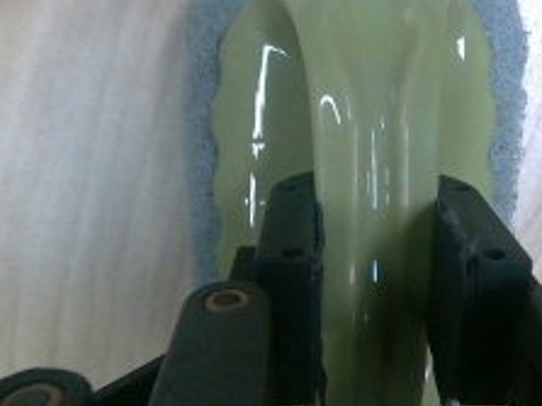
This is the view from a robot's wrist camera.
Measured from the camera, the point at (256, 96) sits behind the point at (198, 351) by 0.050 metres.
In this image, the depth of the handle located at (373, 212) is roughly 0.092 metres.
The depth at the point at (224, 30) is 0.134 metres.
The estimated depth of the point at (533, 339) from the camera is 0.067 metres.
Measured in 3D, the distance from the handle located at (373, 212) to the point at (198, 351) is 0.042 metres.
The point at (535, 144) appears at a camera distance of 0.145 metres.
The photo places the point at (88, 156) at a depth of 0.162 metres.
